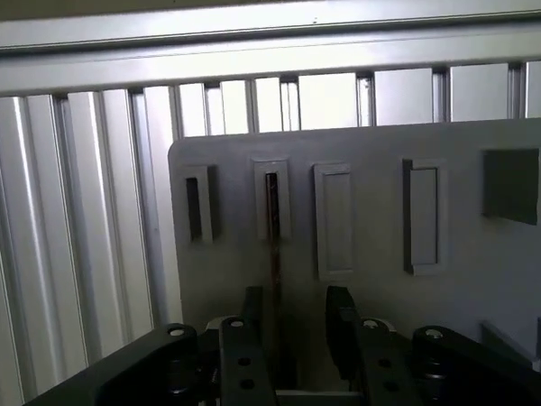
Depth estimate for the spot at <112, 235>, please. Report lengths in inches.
roughly 7.6 in

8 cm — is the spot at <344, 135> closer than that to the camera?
nope

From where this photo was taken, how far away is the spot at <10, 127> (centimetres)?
roughly 18.6 cm

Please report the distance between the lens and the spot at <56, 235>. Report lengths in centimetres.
roughly 19.2 cm

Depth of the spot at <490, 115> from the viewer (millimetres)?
roughly 185 mm

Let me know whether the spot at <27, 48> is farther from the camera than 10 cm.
yep

